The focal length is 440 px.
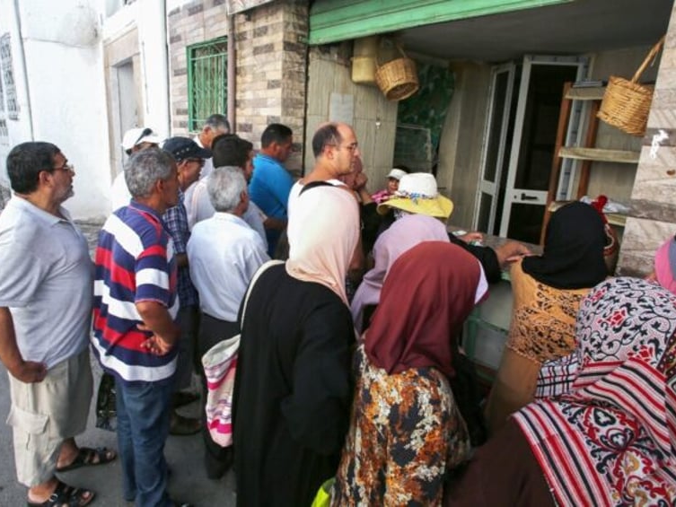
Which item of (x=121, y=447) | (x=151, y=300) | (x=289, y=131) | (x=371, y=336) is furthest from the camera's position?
(x=289, y=131)

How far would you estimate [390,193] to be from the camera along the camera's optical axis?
4.00 meters

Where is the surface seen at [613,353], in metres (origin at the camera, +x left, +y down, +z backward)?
(-0.80, 0.29, -1.27)

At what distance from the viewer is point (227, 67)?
15.3ft

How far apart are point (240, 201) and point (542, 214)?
12.8 ft

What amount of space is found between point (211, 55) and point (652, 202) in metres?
4.62

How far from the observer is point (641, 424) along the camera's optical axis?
1144 millimetres

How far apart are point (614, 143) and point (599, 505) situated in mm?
4014

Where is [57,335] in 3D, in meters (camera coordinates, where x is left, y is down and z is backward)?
(1.37, 0.40, -2.21)

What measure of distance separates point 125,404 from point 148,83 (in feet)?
18.0

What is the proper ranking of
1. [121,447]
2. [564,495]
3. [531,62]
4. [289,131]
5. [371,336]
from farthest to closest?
1. [531,62]
2. [289,131]
3. [121,447]
4. [371,336]
5. [564,495]

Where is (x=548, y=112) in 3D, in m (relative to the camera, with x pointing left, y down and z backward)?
(-2.32, -1.55, -4.83)

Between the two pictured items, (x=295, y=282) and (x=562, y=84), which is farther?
(x=562, y=84)

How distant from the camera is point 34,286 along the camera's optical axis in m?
2.05

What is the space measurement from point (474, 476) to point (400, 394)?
32 centimetres

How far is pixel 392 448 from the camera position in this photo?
1.32 m

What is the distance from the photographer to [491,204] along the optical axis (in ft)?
17.6

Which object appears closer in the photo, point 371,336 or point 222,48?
point 371,336

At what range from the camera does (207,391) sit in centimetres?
198

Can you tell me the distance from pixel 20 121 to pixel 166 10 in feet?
17.5

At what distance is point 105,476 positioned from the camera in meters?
2.63

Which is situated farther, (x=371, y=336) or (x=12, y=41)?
(x=12, y=41)

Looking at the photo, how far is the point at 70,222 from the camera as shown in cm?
227
